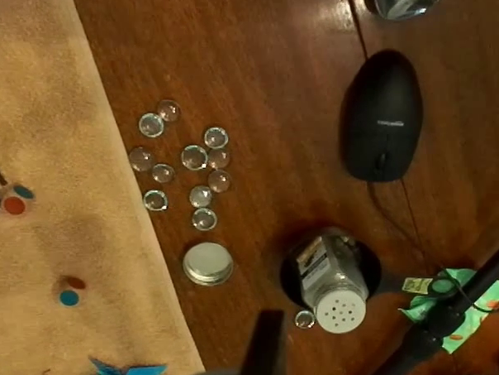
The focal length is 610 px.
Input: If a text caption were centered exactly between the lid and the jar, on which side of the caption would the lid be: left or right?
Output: Left
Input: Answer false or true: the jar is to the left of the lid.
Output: False
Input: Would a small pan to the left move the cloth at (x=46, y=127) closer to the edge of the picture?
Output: No
